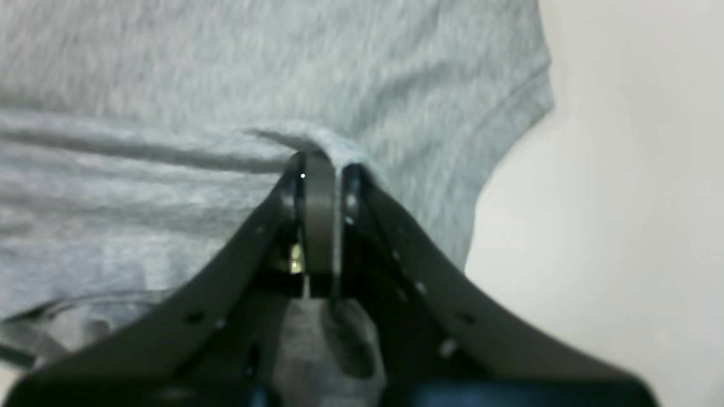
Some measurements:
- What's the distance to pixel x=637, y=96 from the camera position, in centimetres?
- 20.8 cm
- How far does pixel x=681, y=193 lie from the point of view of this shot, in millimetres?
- 205 mm
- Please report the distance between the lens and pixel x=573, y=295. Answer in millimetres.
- 194 mm
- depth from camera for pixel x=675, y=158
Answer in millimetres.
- 207 mm
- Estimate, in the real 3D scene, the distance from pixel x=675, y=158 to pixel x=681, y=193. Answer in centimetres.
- 2.1 cm
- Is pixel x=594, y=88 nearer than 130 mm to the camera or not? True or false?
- False
